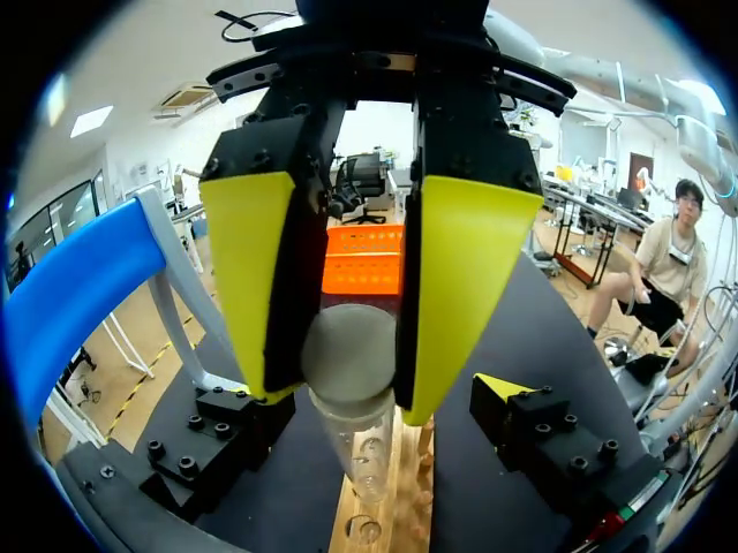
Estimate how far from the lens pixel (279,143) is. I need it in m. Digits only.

0.066

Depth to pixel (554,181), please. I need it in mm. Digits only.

3316

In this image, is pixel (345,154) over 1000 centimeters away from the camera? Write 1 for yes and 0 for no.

0

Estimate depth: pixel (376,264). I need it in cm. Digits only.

40.5

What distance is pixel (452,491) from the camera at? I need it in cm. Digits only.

16.5

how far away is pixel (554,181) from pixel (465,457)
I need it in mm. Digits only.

4860

